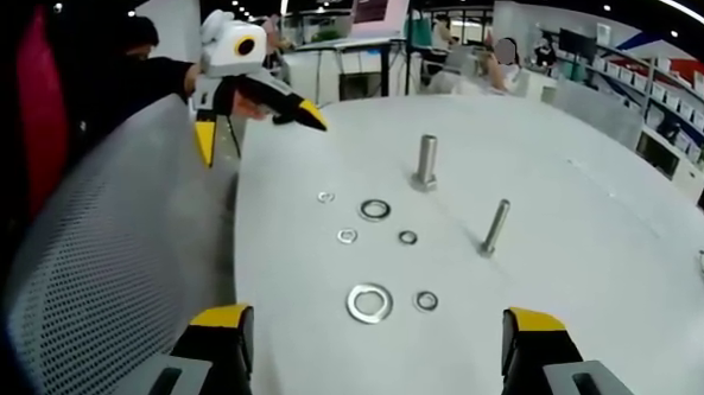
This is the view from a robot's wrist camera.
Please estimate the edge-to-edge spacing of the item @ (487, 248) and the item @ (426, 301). 7 centimetres
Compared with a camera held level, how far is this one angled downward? 36 degrees
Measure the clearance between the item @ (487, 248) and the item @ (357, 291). 10 centimetres
